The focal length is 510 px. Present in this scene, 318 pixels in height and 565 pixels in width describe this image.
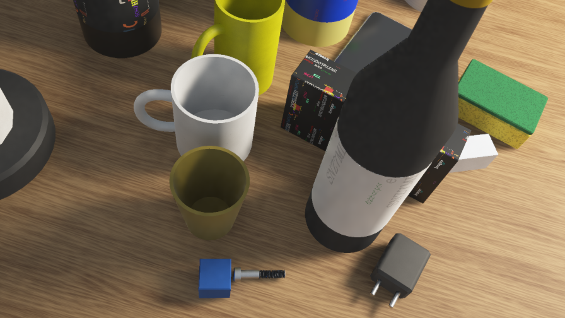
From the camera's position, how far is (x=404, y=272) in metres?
0.453

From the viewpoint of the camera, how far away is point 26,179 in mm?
471

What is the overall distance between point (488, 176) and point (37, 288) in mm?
454

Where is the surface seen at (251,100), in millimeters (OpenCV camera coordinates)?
(-30, -56, 493)

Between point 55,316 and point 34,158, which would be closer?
point 55,316

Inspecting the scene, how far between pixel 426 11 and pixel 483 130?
0.342 m

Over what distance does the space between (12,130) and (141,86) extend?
138 millimetres

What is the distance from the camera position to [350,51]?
606 millimetres

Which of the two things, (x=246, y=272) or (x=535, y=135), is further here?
(x=535, y=135)

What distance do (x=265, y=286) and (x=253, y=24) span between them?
238 mm

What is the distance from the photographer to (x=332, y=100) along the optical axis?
472 mm

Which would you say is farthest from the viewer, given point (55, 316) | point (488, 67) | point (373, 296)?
point (488, 67)

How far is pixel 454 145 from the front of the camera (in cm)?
45.4

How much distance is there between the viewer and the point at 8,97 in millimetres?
485

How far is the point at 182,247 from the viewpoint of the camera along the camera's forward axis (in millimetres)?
467

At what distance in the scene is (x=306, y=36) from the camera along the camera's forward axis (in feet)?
1.977

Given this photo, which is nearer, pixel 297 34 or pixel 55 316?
pixel 55 316

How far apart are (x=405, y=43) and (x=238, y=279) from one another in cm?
25.4

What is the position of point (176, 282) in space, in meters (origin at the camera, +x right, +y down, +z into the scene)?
(-0.093, 0.109, 0.450)

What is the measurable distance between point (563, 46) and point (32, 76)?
649mm

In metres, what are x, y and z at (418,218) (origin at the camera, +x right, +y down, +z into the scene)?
(0.136, 0.060, 0.512)

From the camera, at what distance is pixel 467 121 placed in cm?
57.9

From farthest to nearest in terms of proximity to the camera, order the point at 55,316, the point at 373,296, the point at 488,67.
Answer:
the point at 488,67
the point at 373,296
the point at 55,316
